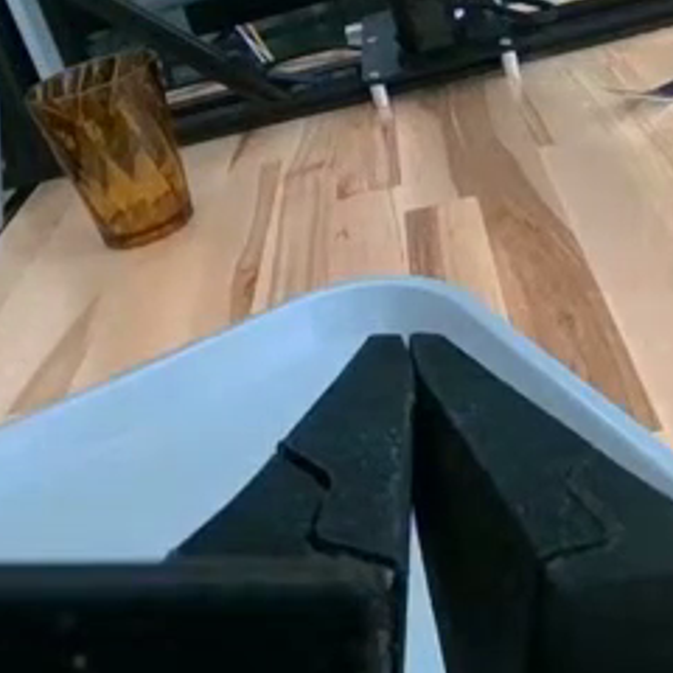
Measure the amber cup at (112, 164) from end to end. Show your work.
Real size ≈ 12.6 cm
Opposite edges: (88, 64), (131, 244)
Size in the image = √((131 − 88)² + (244 − 64)²) = 185 px
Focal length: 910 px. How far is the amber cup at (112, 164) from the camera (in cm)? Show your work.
Distance from the camera = focal length × real size / size in the image = 910 × 12.6 / 185 = 62.0 cm
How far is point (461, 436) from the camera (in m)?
0.078
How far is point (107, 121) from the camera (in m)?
0.589
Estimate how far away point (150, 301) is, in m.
0.543
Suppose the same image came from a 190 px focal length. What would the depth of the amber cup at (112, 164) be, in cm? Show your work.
Distance from the camera = focal length × real size / size in the image = 190 × 12.6 / 185 = 12.9 cm
